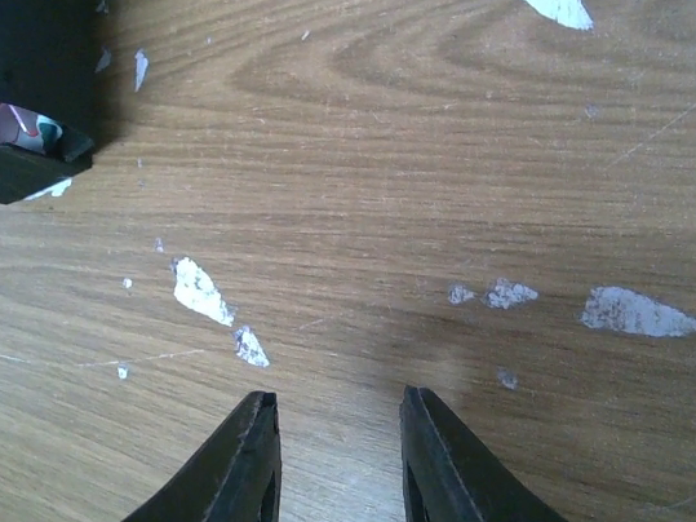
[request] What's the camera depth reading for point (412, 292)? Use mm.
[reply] about 116 millimeters
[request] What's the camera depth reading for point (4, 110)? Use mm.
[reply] about 176 millimeters
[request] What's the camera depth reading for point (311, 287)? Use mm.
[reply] about 129 millimeters
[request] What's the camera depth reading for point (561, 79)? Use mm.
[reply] about 106 millimeters
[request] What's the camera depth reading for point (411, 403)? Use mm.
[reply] about 91 millimeters
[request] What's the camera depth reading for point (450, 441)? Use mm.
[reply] about 73 millimeters
